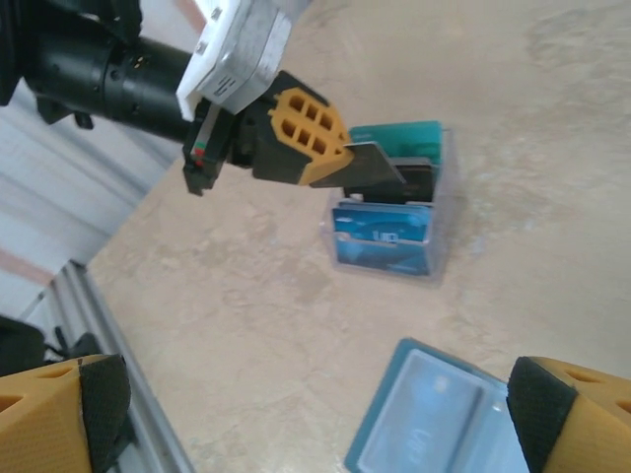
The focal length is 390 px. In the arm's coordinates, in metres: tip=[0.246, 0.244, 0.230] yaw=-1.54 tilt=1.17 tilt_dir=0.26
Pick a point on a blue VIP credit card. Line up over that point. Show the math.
Blue VIP credit card: at (382, 236)
Where the gripper would land: (476, 465)
Offset right in the image ≈ -0.033 m
Offset up in the image ≈ 0.168 m
Image right, in the arm's axes = (cos(yaw), sin(yaw)) = (cos(-1.54), sin(-1.54)) = (0.031, -1.000)
Image up, in the arm's axes = (-sin(yaw), cos(yaw)) = (1.000, 0.031)
Move = offset right × image right + offset up × image up = -0.033 × (0.031, -1.000) + 0.168 × (1.000, 0.031) = (0.167, 0.038) m
New position = tip + move = (0.246, 0.244) + (0.167, 0.038) = (0.413, 0.282) m
Length of the move = √(0.167² + 0.038²) = 0.171 m
Lined up already (within 0.02 m)? 0.171 ≥ 0.02, so no
